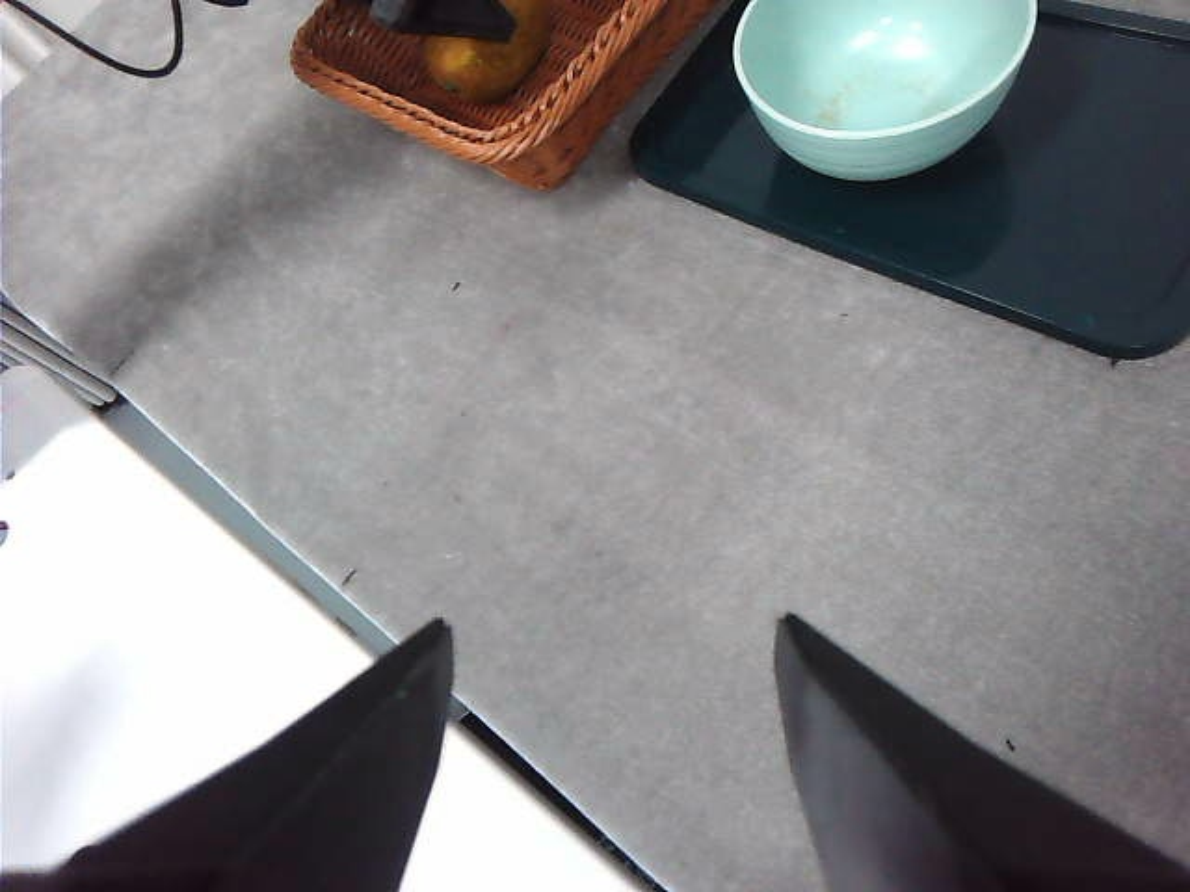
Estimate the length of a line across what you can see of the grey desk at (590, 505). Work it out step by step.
True size ≈ 25.7 cm
Edge pixels: (503, 731), (706, 210)
Size in the image = √((706 - 503)² + (731 - 210)²) = 559 px
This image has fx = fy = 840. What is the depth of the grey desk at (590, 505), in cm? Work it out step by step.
Depth = focal length × true size / size in the image = 840 × 25.7 / 559 = 38.6 cm
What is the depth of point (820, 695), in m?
0.098
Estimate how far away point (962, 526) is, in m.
0.312
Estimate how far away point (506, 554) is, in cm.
36.3
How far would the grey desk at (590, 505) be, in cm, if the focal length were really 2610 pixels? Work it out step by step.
Depth = focal length × true size / size in the image = 2610 × 25.7 / 559 = 120.0 cm
